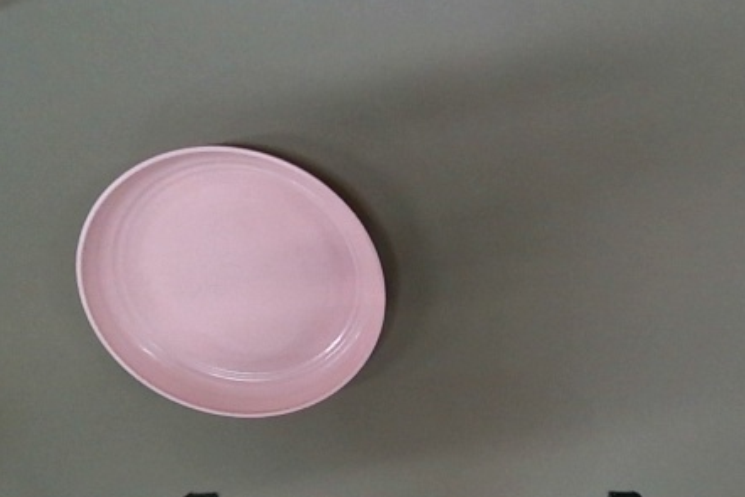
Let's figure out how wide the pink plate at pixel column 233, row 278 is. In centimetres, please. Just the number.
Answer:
19.7
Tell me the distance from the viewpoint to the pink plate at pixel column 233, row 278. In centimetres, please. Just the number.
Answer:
44.8
